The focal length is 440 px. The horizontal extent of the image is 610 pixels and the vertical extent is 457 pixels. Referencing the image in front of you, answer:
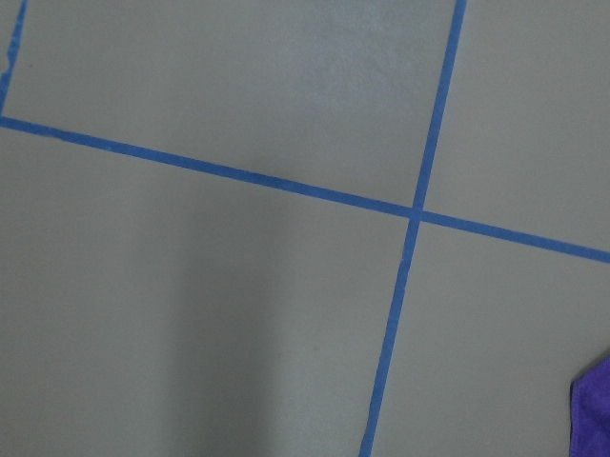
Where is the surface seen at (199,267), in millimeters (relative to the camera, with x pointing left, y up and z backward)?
(97, -36, -399)

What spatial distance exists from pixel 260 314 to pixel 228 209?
0.327 feet

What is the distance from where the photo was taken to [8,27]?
0.411m

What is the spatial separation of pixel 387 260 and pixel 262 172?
0.456ft

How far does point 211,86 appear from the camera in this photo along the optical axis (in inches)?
16.04

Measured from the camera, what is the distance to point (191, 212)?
1.318ft

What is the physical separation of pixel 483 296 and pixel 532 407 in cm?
10.8

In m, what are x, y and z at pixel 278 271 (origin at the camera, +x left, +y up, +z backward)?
(0.025, -0.041, -0.399)

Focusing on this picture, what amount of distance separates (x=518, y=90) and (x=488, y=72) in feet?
0.105

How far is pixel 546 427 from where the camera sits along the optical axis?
1.291ft

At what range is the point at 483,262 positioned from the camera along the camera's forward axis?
1.312 feet

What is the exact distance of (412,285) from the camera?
1.309 ft

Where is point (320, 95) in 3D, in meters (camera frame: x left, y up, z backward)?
(-0.013, 0.121, -0.407)

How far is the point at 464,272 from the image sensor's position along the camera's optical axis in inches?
15.73

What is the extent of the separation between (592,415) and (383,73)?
0.360 meters

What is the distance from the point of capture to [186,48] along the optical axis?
409 mm

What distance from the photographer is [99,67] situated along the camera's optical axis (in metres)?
0.409

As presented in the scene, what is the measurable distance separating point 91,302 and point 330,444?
0.249 meters
